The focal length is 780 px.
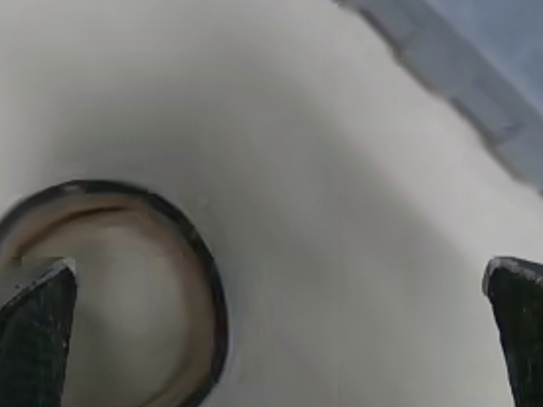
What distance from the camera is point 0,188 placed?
0.129 meters

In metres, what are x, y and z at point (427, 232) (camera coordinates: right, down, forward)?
(0.030, 0.005, 0.150)

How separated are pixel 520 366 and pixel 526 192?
0.068m

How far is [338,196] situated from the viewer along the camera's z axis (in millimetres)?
147

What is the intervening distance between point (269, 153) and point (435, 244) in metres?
0.036

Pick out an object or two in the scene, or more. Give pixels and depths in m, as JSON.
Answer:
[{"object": "roll", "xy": [111, 338], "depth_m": 0.126}]

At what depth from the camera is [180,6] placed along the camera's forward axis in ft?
0.489

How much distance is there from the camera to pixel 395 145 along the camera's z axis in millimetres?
154

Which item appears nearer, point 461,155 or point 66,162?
point 66,162

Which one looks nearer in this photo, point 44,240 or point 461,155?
point 44,240

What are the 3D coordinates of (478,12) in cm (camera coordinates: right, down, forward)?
(4.2, -3.9, 16.2)

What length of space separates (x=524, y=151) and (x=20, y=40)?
9.7cm

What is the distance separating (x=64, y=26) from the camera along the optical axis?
5.57 inches

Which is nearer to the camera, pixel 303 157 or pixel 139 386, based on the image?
pixel 139 386

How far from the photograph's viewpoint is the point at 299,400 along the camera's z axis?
13.1 centimetres

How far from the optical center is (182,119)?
14.2 cm

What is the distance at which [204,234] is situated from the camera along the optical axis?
0.137 meters
